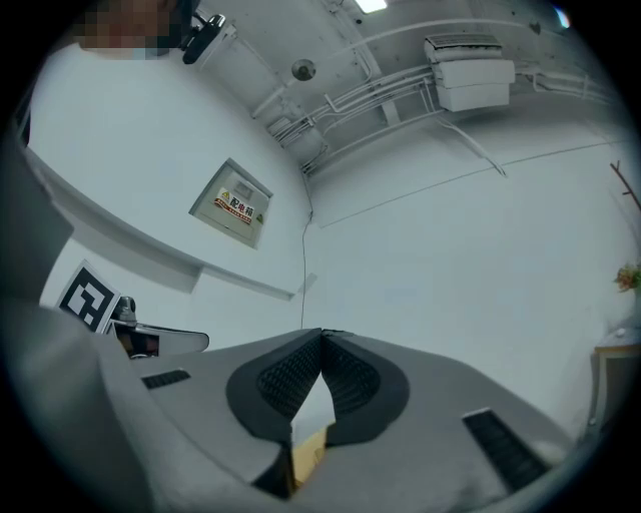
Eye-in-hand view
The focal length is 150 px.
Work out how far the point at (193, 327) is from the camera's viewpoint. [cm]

56.2cm

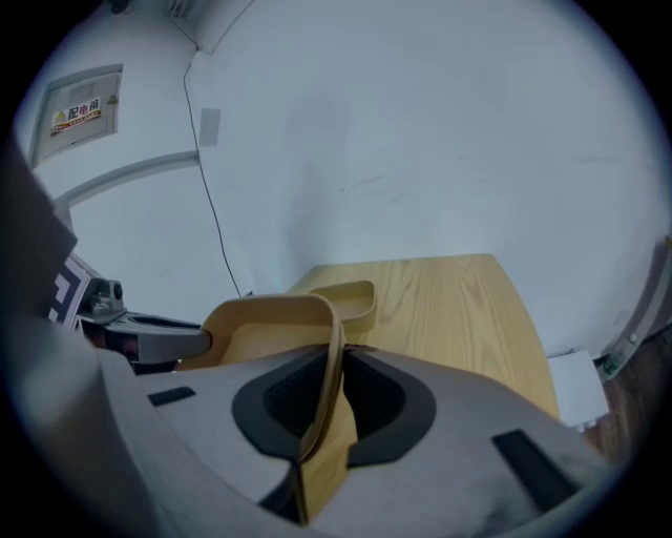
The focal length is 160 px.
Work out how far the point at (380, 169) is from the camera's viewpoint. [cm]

37.9cm

